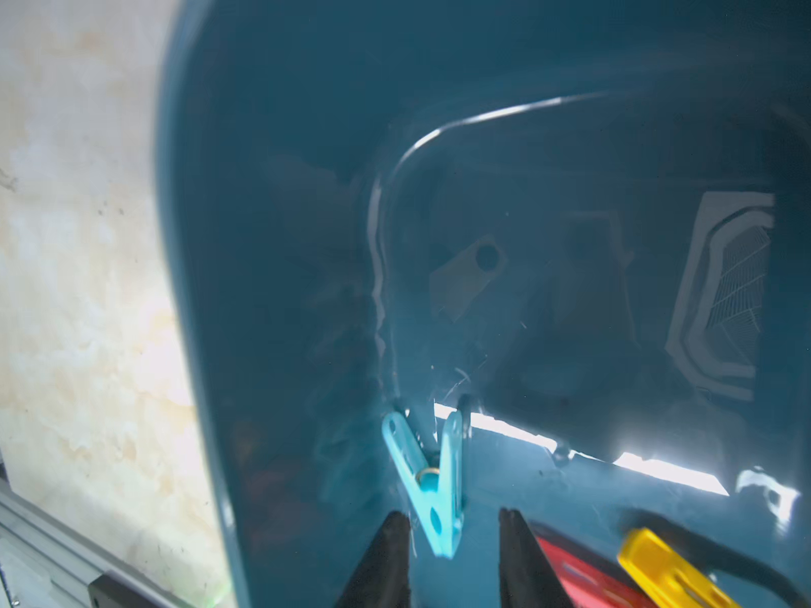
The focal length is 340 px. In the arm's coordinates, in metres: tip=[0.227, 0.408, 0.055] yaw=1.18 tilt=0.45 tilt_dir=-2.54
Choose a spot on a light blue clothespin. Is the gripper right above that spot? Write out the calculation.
Light blue clothespin: pixel (434, 486)
Spot straight below the gripper: (493, 441)
Offset right in the picture ≈ -0.020 m
Offset up in the picture ≈ -0.016 m
Picture right, in the arm's axes = (cos(yaw), sin(yaw)) = (cos(1.18), sin(1.18)) = (0.381, 0.925)
Picture up, in the arm's axes = (-sin(yaw), cos(yaw)) = (-0.925, 0.381)
Move = offset right · picture right + offset up · picture up = -0.020 · (0.381, 0.925) + (-0.016) · (-0.925, 0.381) = (0.007, -0.025) m
Goal = tip + move = (0.227, 0.408) + (0.007, -0.025) = (0.234, 0.383) m
Length of the move = √(0.007² + (-0.025)²) = 0.026 m
Lined up (within 0.02 m)? 0.026 ≥ 0.02, so no
